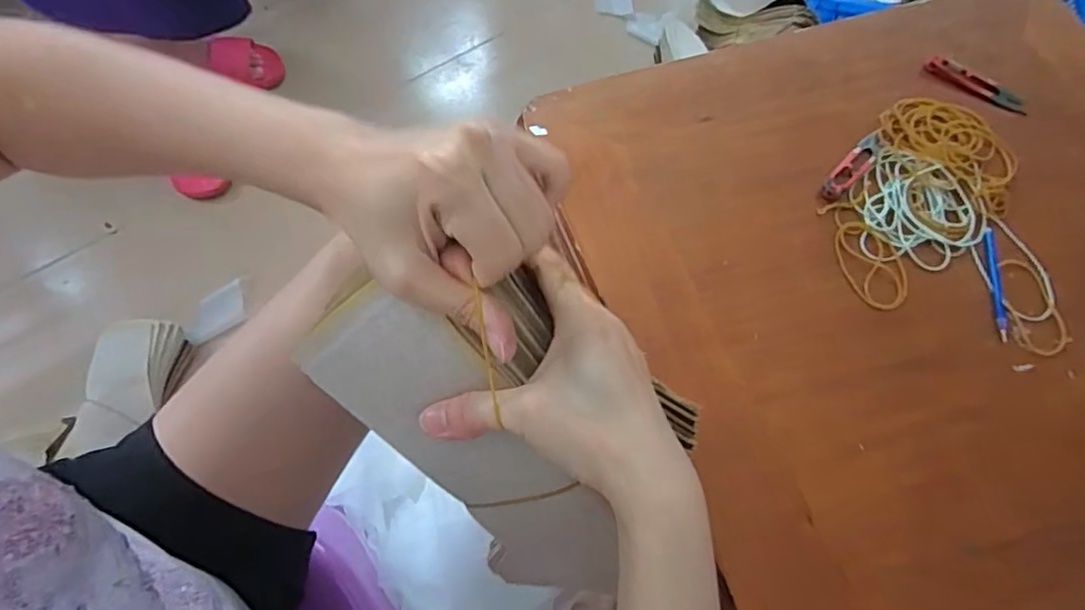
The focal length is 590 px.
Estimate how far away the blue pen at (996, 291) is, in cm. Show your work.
Edges: (986, 228), (1004, 341)
True span parallel to the image plane ≈ 9.7 cm
Apparent span = sqrt((1004 - 986)^2 + (341 - 228)^2) = 114 px
Distance = focal length * true span / apparent span = 590 * 9.7 / 114 = 50.2 cm
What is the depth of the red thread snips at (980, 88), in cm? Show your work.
Edges: (926, 62), (1026, 112)
True span parallel to the image plane ≈ 11.1 cm
Apparent span = sqrt((1026 - 926)^2 + (112 - 62)^2) = 112 px
Distance = focal length * true span / apparent span = 590 * 11.1 / 112 = 58.5 cm
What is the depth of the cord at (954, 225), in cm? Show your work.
Edges: (867, 172), (1045, 320)
True span parallel to the image plane ≈ 20.3 cm
Apparent span = sqrt((1045 - 867)^2 + (320 - 172)^2) = 231 px
Distance = focal length * true span / apparent span = 590 * 20.3 / 231 = 51.8 cm
